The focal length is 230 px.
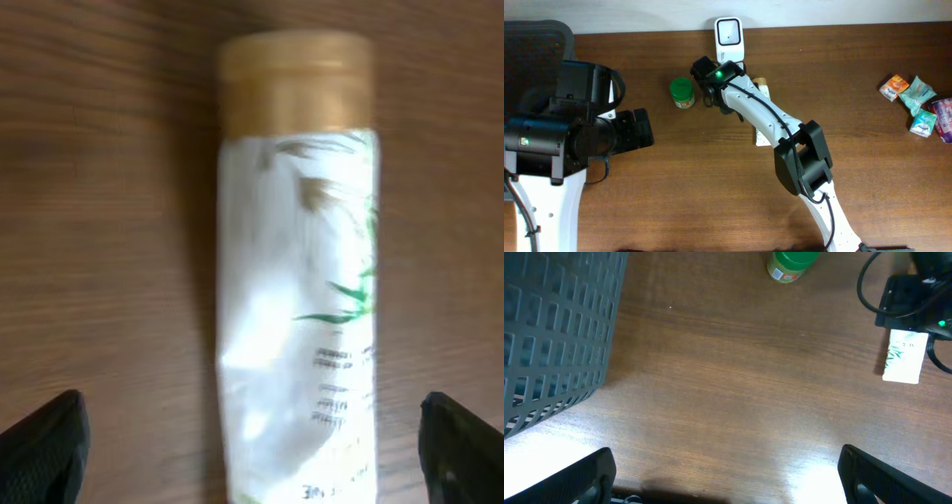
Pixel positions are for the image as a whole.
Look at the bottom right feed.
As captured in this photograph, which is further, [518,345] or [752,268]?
[752,268]

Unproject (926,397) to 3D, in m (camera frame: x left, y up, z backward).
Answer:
(-0.385, -0.036, -0.439)

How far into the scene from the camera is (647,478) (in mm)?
426

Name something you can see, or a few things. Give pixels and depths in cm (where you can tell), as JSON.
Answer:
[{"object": "tube", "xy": [905, 357], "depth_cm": 42.5}, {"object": "dark mesh basket", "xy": [553, 336]}, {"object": "green jar", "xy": [791, 265], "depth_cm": 34.6}]

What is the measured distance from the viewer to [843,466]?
9.3 cm

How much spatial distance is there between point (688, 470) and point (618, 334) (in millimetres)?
283

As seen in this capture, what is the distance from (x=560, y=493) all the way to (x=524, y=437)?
0.483m

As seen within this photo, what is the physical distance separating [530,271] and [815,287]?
1.344ft

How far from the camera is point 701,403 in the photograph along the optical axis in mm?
423

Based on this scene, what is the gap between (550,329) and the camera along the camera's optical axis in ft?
0.739

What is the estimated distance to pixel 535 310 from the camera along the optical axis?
0.200 metres

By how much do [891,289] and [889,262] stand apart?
0.192 m

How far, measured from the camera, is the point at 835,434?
436mm

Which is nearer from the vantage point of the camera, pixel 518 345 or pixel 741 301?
pixel 518 345

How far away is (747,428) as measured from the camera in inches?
16.87

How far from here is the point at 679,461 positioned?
1.400ft

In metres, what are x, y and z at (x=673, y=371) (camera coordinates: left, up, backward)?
(0.103, 0.012, -0.418)

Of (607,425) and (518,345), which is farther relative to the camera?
(607,425)
